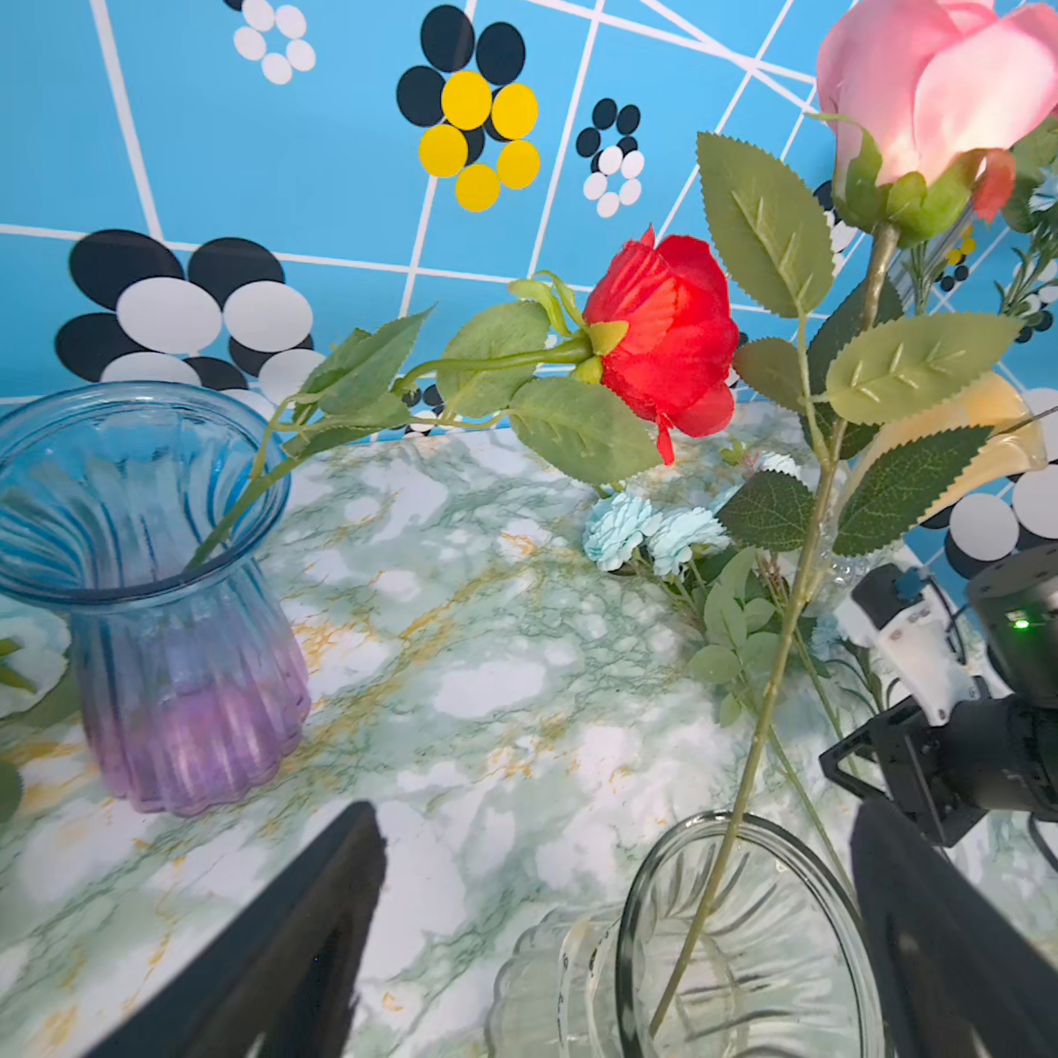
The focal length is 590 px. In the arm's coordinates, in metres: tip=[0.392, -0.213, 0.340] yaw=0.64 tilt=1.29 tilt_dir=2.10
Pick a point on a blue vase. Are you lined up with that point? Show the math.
Blue vase: at (143, 594)
Where the gripper would land, going straight down: (392, 1050)
Offset right in the picture ≈ -0.127 m
Offset up in the picture ≈ 0.089 m
Picture right, in the arm's axes = (cos(yaw), sin(yaw)) = (cos(0.64), sin(0.64)) = (0.802, 0.597)
Picture up, in the arm's axes = (-sin(yaw), cos(yaw)) = (-0.597, 0.802)
Move = offset right × picture right + offset up × picture up = -0.127 × (0.802, 0.597) + 0.089 × (-0.597, 0.802) = (-0.155, -0.004) m
Goal = tip + move = (0.392, -0.213) + (-0.155, -0.004) = (0.237, -0.217) m
Distance to move = √((-0.155)² + (-0.004)²) = 0.155 m
Lined up (within 0.02 m)? 0.155 ≥ 0.02, so no
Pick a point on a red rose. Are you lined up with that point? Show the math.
Red rose: at (666, 348)
Where the gripper would land, going straight down: (392, 1050)
Offset right in the picture ≈ 0.026 m
Offset up in the picture ≈ 0.159 m
Picture right, in the arm's axes = (cos(yaw), sin(yaw)) = (cos(0.64), sin(0.64)) = (0.802, 0.597)
Picture up, in the arm's axes = (-sin(yaw), cos(yaw)) = (-0.597, 0.802)
Move = offset right × picture right + offset up × picture up = 0.026 × (0.802, 0.597) + 0.159 × (-0.597, 0.802) = (-0.074, 0.143) m
Goal = tip + move = (0.392, -0.213) + (-0.074, 0.143) = (0.318, -0.070) m
Distance to move = √((-0.074)² + 0.143²) = 0.161 m
Lined up (within 0.02 m)? 0.161 ≥ 0.02, so no
